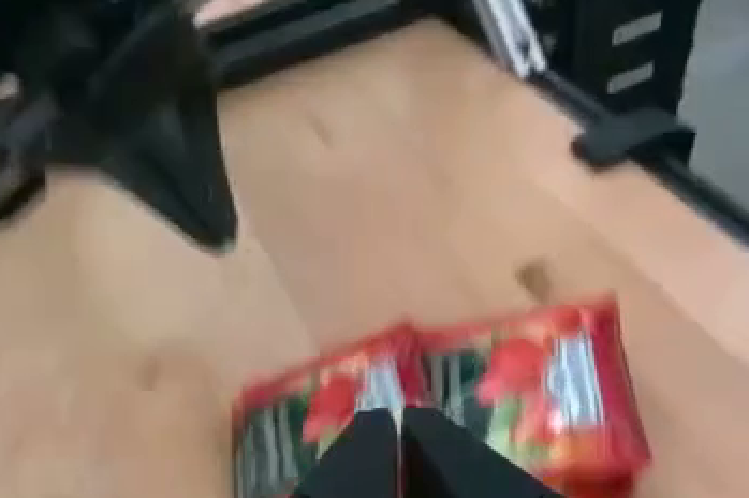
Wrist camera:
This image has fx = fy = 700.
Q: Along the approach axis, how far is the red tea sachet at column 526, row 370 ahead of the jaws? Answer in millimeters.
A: around 116 mm
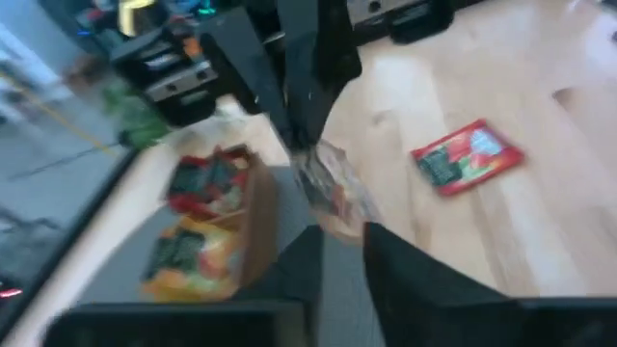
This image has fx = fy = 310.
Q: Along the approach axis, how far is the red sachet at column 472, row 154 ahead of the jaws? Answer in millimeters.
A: around 169 mm
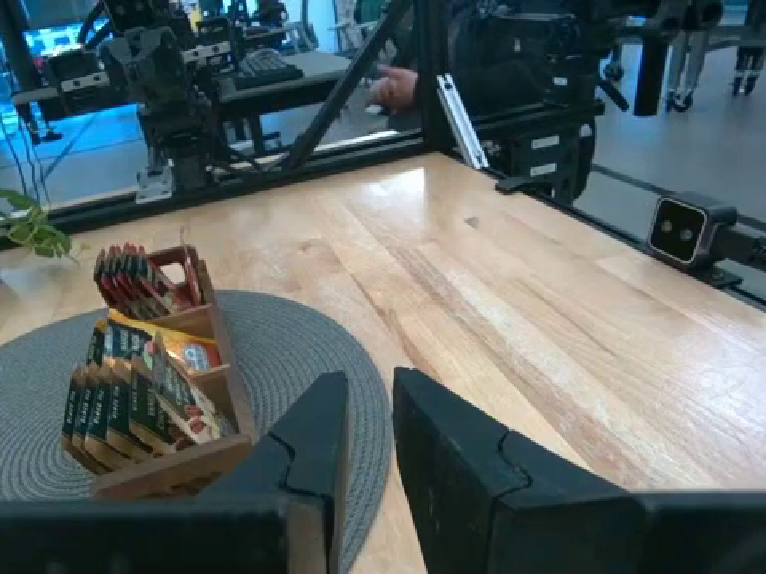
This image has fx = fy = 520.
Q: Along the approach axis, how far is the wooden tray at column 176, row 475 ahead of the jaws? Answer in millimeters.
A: around 93 mm
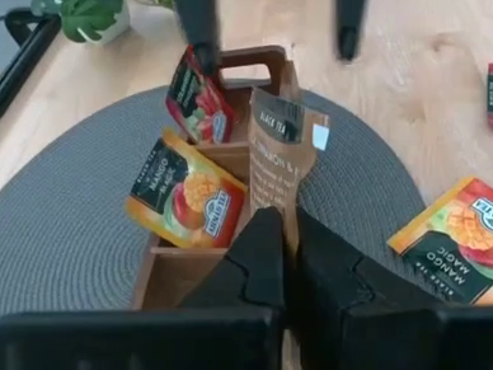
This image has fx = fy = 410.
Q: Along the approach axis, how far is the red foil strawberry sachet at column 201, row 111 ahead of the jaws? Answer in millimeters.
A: around 195 mm
